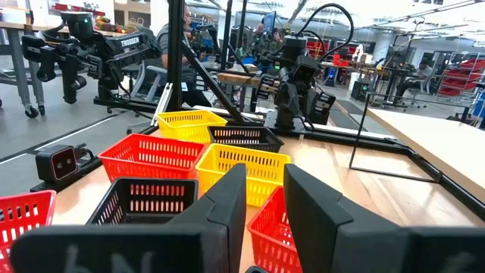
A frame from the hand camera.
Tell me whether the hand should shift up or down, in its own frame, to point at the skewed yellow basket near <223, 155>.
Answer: down
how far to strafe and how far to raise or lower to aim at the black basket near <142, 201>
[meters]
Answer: 0.154 to the left / 0.154 down
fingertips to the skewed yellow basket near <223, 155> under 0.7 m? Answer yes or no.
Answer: yes
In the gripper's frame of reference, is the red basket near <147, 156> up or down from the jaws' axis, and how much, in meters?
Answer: 0.153 down
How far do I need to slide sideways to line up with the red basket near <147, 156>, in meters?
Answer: 0.200 to the left
